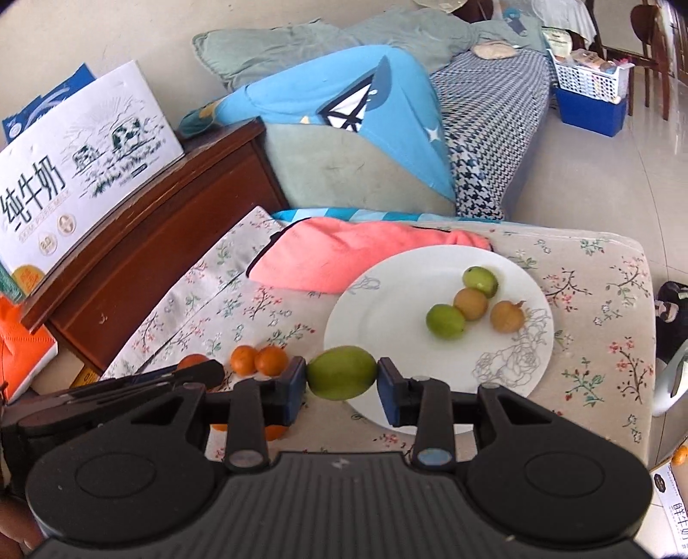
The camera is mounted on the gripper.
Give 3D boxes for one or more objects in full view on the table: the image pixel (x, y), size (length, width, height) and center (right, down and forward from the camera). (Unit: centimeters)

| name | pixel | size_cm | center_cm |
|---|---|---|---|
| small orange fruit | [242, 359] | [3.2, 2.2, 2.4] | [-9.8, 8.5, 30.7] |

